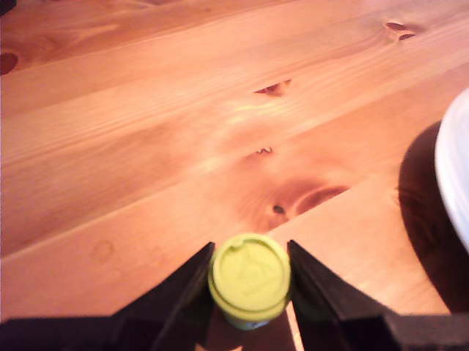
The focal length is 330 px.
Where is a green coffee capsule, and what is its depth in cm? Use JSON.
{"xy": [249, 279], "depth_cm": 10.8}
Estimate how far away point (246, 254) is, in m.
0.114
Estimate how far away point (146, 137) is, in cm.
19.2
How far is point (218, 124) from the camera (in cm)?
20.2
